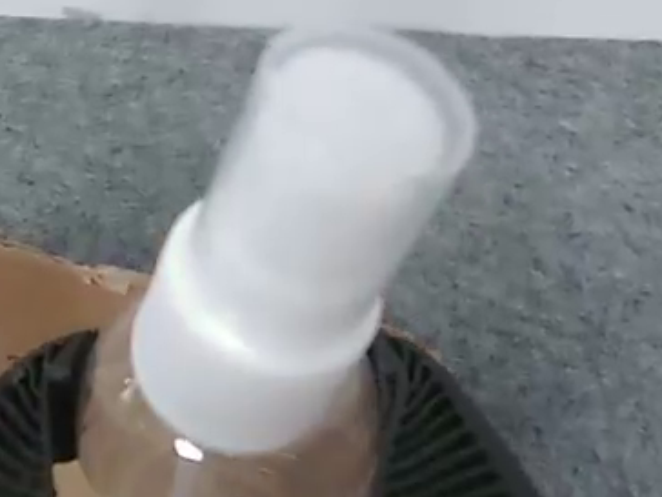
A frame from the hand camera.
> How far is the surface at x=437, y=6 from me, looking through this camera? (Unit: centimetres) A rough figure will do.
About 37 cm.
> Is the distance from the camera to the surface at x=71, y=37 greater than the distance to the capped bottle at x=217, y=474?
Yes.
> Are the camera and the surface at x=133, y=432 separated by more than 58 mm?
Yes.
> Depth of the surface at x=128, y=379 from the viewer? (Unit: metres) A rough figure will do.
About 0.11 m.
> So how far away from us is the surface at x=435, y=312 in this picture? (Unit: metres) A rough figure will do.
About 0.29 m.
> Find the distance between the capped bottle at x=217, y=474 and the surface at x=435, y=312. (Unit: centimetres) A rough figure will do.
About 19 cm.
